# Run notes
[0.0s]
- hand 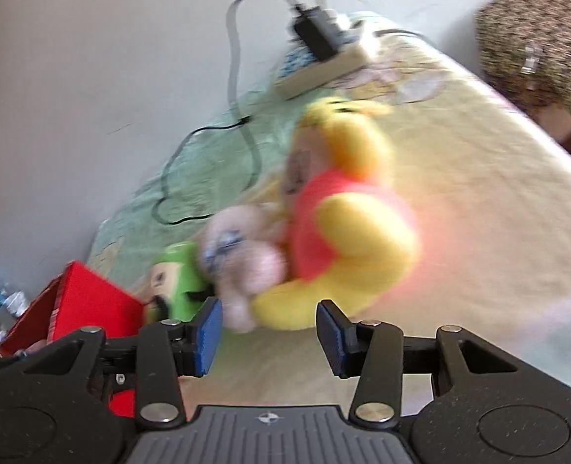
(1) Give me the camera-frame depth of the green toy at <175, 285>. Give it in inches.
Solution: 12.3 inches
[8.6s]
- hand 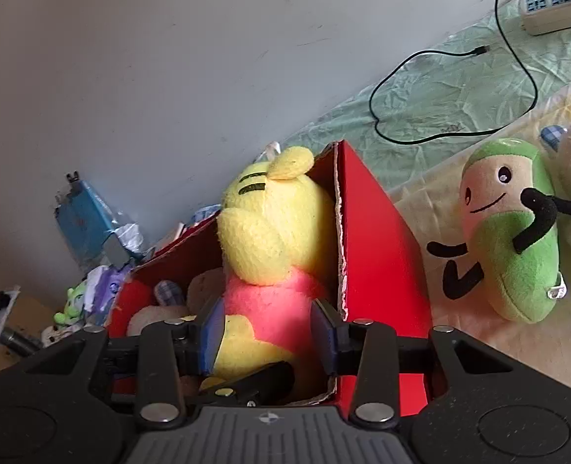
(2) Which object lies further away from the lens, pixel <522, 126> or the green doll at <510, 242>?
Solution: Pixel <522, 126>
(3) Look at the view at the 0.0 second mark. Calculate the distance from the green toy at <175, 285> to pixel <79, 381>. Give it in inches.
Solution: 10.2 inches
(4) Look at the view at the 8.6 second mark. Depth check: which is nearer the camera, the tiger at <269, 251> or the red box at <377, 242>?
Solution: The tiger
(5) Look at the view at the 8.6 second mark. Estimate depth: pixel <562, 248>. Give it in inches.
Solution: 8.2 inches
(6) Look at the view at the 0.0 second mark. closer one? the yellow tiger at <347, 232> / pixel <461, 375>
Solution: Pixel <461, 375>
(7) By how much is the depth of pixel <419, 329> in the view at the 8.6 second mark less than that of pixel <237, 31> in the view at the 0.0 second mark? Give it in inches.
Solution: 14.0 inches
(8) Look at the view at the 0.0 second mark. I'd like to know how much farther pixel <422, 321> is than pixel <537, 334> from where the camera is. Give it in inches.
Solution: 2.1 inches
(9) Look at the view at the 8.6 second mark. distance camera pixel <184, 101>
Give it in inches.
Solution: 27.2 inches
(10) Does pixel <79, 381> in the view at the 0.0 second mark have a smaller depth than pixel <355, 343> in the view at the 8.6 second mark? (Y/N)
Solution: Y
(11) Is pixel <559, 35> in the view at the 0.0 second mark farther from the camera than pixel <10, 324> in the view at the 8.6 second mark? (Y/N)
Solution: N
